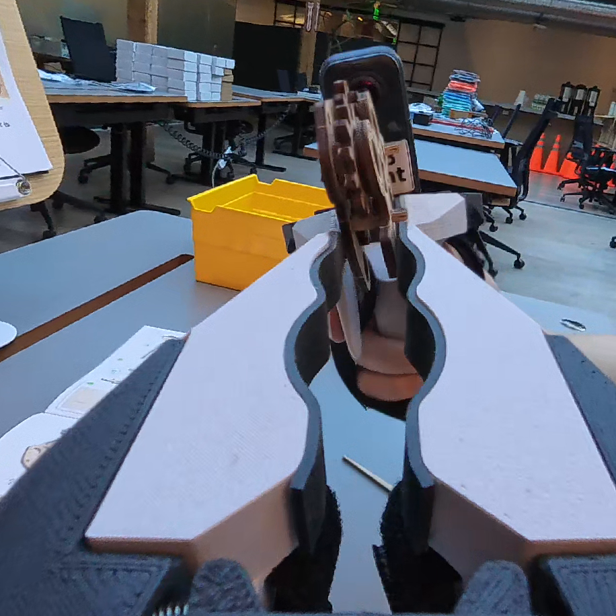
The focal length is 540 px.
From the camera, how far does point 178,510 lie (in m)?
0.07

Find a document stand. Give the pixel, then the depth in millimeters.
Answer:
(37, 110), 490 millimeters

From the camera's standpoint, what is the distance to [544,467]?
2.74 inches

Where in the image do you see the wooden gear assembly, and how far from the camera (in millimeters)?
(353, 157), 132 millimeters

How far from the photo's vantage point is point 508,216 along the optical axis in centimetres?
463.5

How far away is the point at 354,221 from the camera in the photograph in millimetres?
143

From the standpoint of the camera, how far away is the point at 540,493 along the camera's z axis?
0.07 meters

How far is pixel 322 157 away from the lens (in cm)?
13.4

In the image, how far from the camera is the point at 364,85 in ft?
0.92
